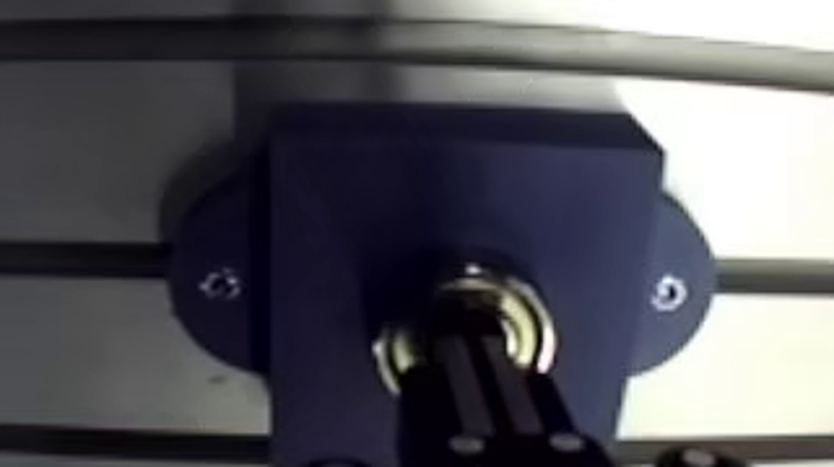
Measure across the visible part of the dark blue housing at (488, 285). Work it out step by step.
Actual size ≈ 11.9 cm
Edges: (167, 285), (713, 285)
Size in pixels = 713 - 167 = 546 px
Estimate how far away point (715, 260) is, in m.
0.218
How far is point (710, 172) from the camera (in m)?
0.204
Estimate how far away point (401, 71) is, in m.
0.197
